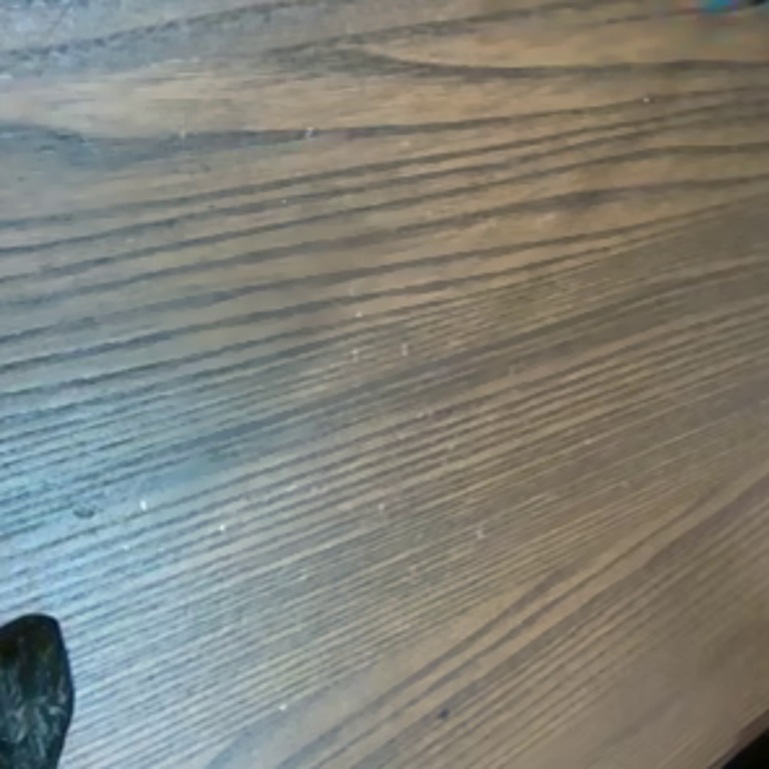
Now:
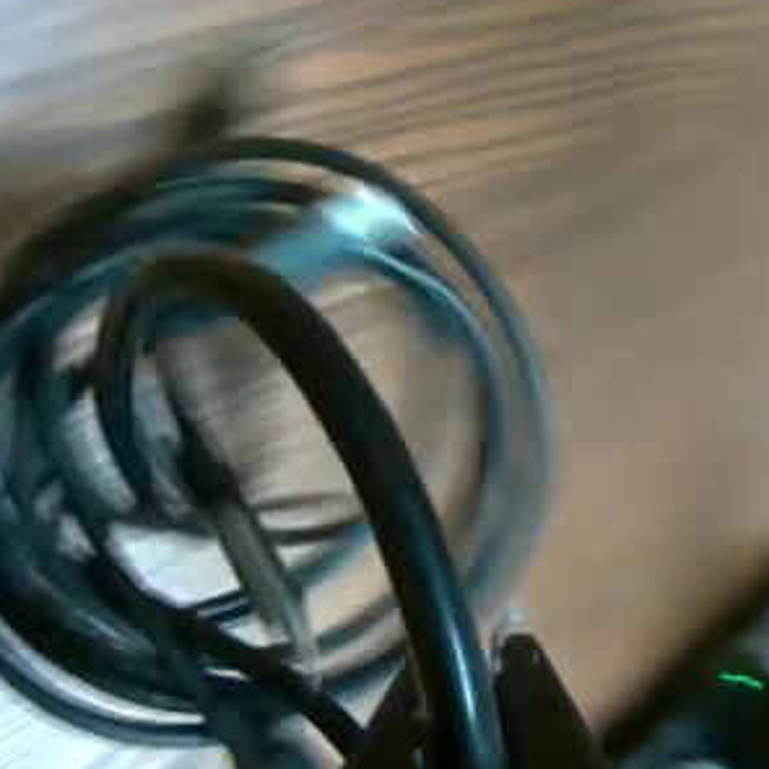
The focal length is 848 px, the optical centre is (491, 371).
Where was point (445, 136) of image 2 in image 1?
out of view
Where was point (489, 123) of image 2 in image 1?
out of view
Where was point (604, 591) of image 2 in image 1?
out of view
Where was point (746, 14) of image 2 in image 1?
out of view
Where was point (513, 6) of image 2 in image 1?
out of view
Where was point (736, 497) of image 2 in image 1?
out of view
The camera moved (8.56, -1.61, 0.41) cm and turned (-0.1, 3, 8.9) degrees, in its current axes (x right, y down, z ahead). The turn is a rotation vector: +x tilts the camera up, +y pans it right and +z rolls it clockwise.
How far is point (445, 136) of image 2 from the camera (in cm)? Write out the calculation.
In image 1: out of view, so can't triangulate
Estimated depth: about 26.0 cm
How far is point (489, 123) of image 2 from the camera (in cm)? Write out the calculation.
In image 1: out of view, so can't triangulate
Estimated depth: about 27.2 cm
